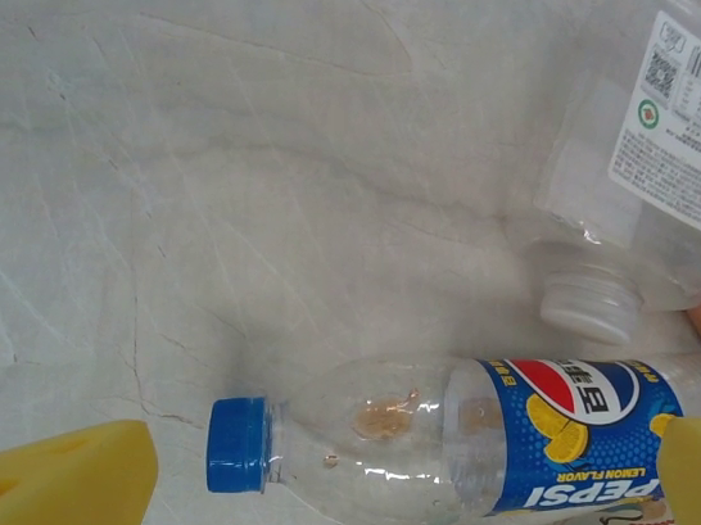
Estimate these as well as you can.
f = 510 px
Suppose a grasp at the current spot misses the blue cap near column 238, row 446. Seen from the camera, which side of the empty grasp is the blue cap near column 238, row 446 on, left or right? Left
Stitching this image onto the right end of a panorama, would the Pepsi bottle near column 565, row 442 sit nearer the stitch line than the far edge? No
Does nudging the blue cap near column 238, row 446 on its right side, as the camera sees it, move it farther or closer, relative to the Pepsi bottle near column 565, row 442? Farther
